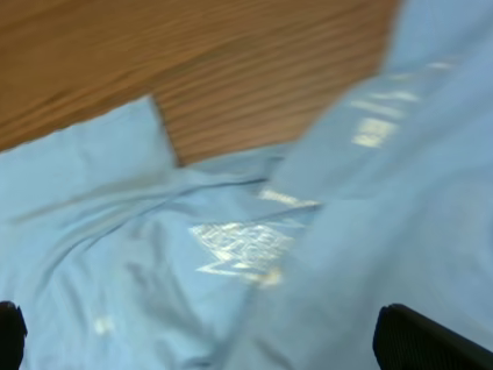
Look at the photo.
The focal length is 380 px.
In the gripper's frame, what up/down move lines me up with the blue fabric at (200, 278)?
Down by 114mm
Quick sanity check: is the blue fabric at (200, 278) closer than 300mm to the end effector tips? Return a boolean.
True
